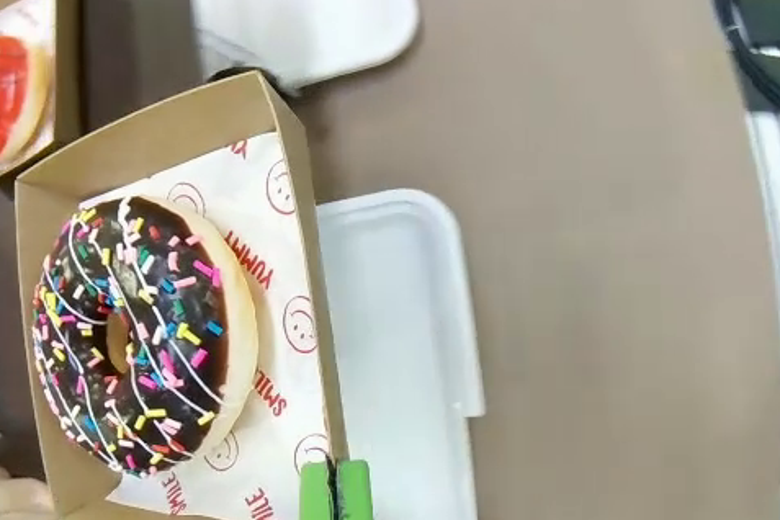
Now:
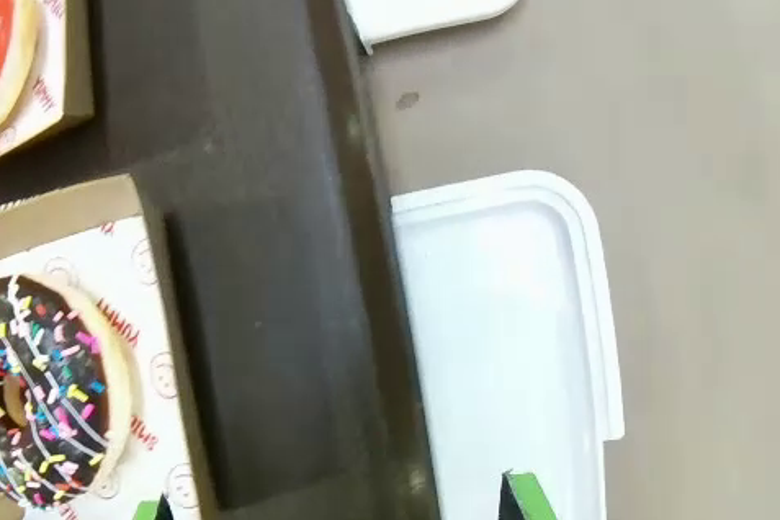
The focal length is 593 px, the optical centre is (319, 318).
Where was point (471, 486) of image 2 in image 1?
[362, 446]
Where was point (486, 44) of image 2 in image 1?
[388, 84]
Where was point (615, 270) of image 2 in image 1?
[486, 272]
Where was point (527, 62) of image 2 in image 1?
[420, 98]
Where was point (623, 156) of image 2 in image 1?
[498, 174]
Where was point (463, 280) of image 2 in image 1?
[357, 276]
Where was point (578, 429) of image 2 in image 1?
[449, 405]
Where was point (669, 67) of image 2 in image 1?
[547, 94]
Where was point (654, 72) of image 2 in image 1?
[533, 99]
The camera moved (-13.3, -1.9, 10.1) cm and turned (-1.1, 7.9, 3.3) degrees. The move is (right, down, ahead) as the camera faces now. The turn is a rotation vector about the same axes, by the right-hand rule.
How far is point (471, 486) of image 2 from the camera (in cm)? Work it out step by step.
In image 1: (362, 446)
Lens distortion: too large to triangulate
Depth ~ 39.4 cm
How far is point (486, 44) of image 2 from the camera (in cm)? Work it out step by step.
In image 1: (388, 84)
Lens distortion: too large to triangulate
Depth ~ 36.4 cm
